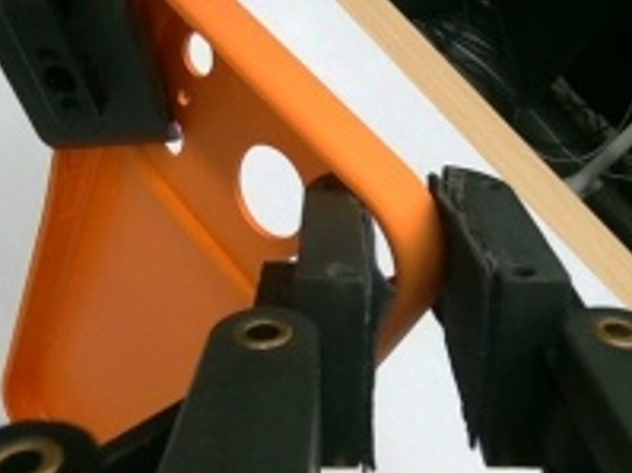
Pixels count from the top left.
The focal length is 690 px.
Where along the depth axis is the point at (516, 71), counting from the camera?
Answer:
It's 1793 mm away.
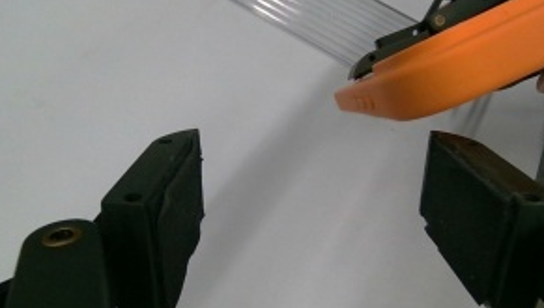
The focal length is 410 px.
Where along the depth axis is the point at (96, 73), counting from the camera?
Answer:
It's 328 mm away.
